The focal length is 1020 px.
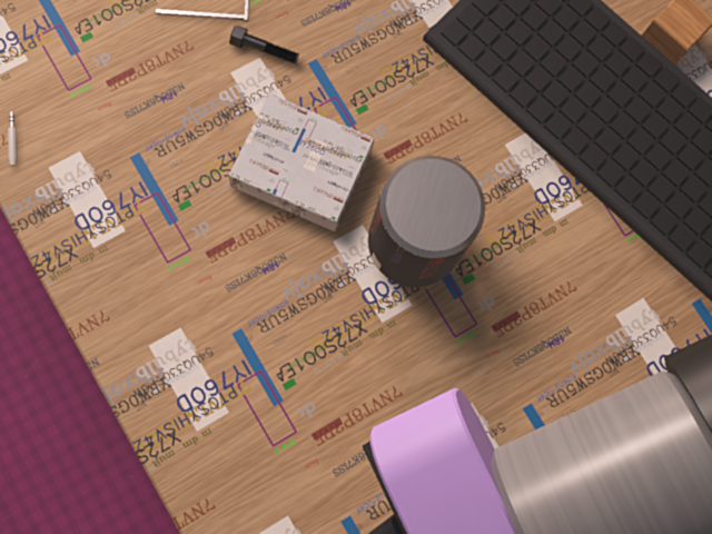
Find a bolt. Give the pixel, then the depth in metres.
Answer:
(260, 45), 0.823 metres

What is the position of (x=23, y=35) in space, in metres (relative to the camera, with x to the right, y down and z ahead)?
(-0.269, -0.188, 0.823)

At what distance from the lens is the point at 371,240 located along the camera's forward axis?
0.777 m

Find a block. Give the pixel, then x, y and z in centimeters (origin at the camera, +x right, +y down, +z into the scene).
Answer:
(678,29), at (26.1, -19.3, 82.4)

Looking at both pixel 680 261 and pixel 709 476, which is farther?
pixel 680 261

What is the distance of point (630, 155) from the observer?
819 millimetres

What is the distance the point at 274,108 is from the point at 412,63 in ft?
0.420

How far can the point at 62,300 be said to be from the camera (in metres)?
0.779

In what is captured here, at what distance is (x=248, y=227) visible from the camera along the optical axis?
80.2 centimetres

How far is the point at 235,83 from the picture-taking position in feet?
2.713

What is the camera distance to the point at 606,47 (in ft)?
2.751

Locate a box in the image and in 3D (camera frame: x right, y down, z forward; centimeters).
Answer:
(300, 161), at (-4.3, -8.1, 78.6)

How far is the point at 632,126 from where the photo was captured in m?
0.825

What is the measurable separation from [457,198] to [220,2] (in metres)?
0.286

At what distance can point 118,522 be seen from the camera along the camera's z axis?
4.650ft

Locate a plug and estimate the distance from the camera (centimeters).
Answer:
(12, 140), 79.7 centimeters

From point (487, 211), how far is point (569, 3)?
0.190m

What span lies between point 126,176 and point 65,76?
9.8 centimetres

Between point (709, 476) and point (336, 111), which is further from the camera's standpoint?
point (336, 111)

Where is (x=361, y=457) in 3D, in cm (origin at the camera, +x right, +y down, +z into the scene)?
(0.4, 14.4, 76.9)

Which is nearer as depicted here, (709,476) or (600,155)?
(709,476)
